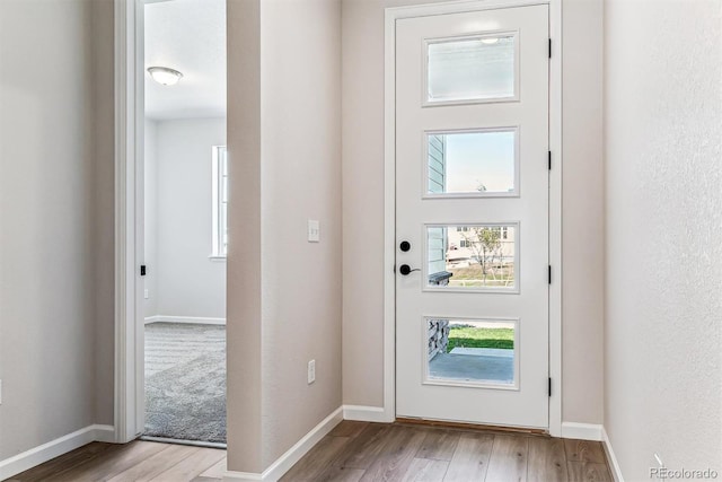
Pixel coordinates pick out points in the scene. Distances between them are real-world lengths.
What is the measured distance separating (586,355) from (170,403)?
2438 mm

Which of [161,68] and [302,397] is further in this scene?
[161,68]

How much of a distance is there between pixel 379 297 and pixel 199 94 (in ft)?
12.4

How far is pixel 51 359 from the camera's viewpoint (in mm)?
2594

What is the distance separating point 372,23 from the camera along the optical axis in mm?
3221

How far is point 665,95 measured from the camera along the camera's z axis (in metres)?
1.48

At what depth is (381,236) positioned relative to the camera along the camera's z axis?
3.20 metres

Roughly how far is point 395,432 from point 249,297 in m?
1.25

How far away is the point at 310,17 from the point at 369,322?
167 centimetres

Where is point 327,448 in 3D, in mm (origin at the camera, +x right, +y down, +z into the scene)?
(-163, 1019, 2744)

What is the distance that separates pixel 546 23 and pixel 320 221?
1.59m

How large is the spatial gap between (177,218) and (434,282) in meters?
4.84

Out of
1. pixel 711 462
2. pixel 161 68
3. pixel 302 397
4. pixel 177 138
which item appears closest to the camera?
pixel 711 462

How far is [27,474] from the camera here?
2396 millimetres

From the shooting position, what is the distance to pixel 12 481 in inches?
91.5

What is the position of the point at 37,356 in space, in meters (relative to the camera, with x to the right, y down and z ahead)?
(-1.46, 0.52, 2.52)

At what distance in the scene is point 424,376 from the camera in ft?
10.3

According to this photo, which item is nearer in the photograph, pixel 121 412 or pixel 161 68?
pixel 121 412

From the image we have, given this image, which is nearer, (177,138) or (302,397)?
(302,397)

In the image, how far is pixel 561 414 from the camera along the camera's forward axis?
2.91 m

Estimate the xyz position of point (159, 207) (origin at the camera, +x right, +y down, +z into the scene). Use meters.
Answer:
(-2.57, -0.43, 7.13)

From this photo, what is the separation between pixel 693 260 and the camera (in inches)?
48.1

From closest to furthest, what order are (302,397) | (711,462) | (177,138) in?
(711,462) < (302,397) < (177,138)
